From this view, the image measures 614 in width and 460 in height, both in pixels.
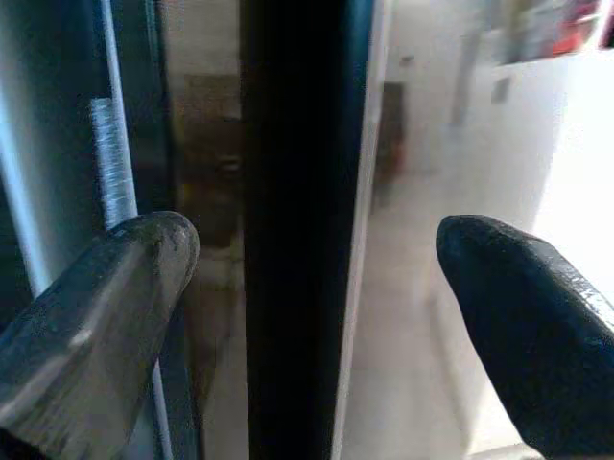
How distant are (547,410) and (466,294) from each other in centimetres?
2.9

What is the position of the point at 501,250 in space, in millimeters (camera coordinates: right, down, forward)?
(38, 5, 75)

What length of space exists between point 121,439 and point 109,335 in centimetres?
2.0

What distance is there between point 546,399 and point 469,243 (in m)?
0.033

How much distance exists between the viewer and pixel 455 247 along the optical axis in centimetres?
9.1

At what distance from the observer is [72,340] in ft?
0.177

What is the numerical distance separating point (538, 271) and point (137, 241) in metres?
0.072

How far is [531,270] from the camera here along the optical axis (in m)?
0.068

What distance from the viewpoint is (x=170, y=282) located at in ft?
0.281

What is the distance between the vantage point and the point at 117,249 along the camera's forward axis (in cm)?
6.9

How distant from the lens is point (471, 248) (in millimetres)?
86

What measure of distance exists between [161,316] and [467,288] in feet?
0.220

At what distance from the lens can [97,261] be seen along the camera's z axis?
0.217 feet

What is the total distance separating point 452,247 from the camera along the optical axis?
0.092 m

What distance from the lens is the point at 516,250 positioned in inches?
2.84

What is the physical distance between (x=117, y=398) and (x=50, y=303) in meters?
0.018

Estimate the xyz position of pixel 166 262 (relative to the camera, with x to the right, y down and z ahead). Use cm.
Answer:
(-3.0, 0.8, 8.3)

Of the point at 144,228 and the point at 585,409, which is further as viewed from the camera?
the point at 144,228

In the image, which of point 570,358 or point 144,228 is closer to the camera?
point 570,358

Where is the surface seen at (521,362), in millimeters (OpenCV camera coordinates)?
(38, 24, 69)
